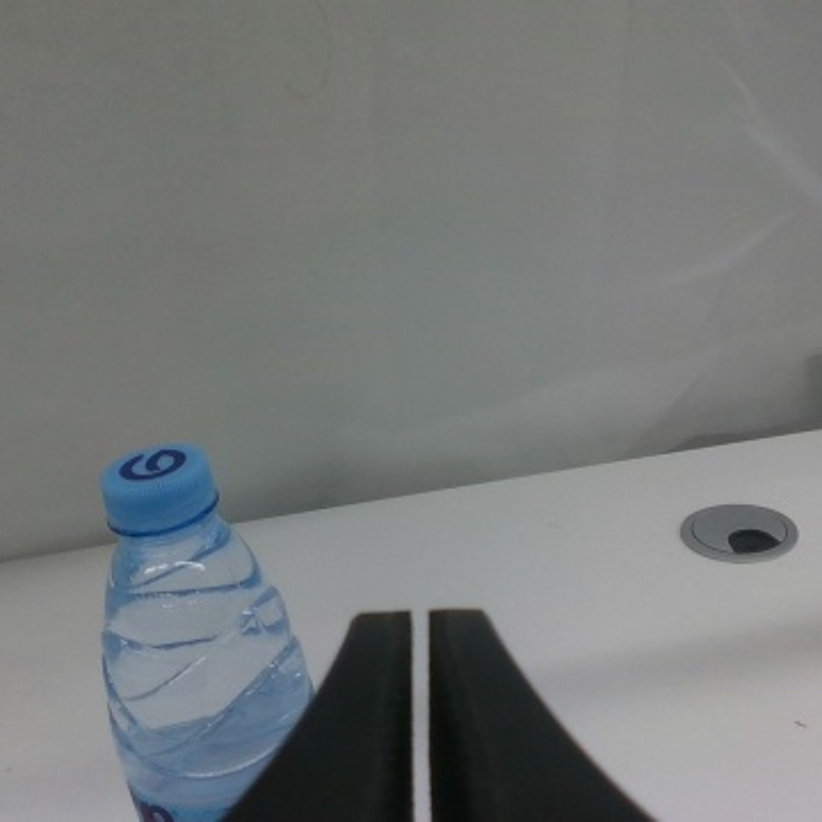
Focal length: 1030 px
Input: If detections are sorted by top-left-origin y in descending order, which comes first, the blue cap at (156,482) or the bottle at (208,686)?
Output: the bottle
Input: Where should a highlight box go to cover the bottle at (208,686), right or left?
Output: left
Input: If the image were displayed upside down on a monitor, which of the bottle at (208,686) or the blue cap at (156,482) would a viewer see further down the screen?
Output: the blue cap
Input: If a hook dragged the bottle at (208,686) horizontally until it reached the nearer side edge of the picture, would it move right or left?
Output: left
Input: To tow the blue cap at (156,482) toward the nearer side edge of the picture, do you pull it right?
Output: no
